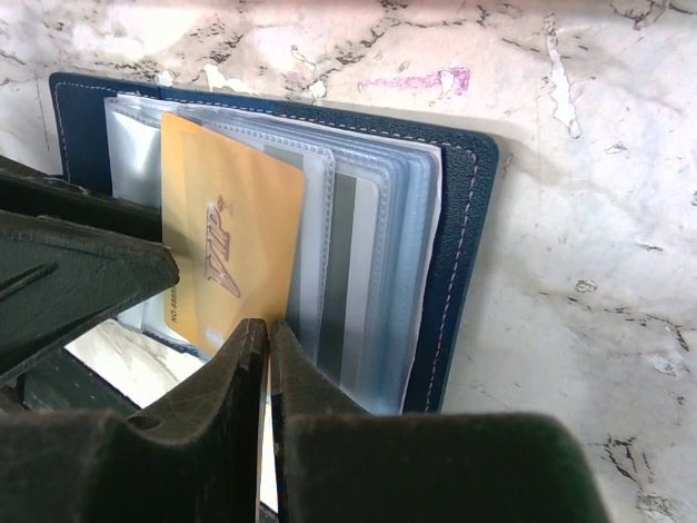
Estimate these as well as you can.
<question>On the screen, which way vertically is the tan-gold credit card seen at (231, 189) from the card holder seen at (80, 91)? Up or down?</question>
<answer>Down.</answer>
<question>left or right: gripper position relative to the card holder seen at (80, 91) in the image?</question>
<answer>Right.</answer>
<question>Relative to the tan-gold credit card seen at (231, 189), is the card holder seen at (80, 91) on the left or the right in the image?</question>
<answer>Left.</answer>
